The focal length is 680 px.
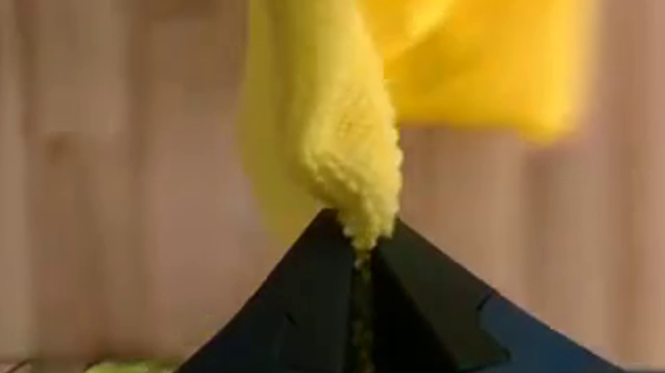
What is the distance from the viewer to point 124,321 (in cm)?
30.7

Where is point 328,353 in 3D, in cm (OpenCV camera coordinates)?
(-0.1, 1.5, 6.4)

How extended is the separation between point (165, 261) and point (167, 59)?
0.297ft

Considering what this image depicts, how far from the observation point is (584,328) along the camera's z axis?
0.334 metres

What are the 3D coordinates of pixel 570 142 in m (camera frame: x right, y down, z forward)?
(0.108, -0.020, 0.314)

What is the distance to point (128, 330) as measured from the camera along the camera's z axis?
30.8 centimetres

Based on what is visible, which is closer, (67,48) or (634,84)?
(67,48)

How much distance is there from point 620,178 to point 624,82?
0.044 metres

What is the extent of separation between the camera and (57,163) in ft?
0.948

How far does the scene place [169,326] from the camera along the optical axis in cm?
31.0

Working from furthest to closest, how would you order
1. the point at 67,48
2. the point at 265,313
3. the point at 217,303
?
the point at 217,303 > the point at 67,48 > the point at 265,313

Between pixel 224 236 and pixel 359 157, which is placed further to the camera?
pixel 224 236

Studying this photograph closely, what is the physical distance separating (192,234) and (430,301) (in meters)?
0.240

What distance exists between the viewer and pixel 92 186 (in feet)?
0.961

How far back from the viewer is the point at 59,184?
0.291m

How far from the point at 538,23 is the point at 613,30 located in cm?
4.6

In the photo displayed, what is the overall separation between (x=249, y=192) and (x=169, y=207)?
0.117ft

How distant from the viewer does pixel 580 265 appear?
1.074 ft

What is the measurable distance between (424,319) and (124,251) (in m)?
0.252

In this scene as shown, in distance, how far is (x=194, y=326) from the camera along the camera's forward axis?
1.022 ft

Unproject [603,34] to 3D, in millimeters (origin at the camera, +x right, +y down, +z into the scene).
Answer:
(121, -69, 306)

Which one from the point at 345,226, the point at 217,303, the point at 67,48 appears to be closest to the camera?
the point at 345,226

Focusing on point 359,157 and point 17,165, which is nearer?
point 359,157
